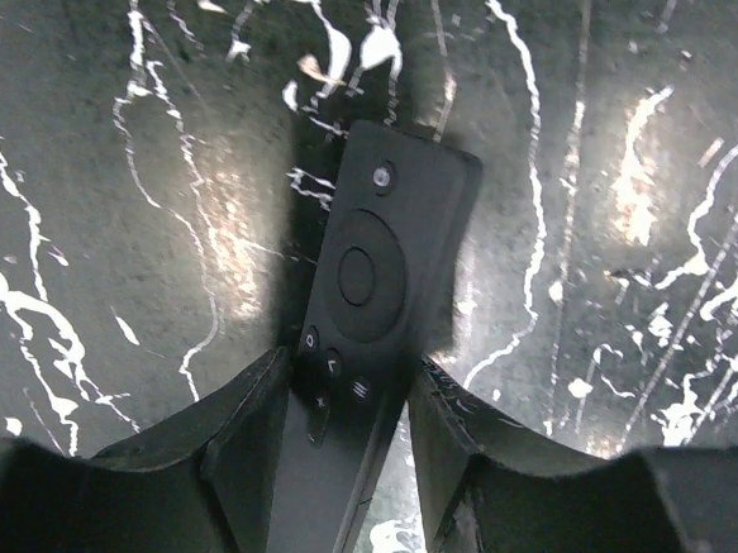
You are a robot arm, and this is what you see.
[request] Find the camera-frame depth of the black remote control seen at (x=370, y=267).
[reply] Roughly 0.119 m
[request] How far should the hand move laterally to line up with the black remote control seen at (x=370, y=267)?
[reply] 0.006 m right
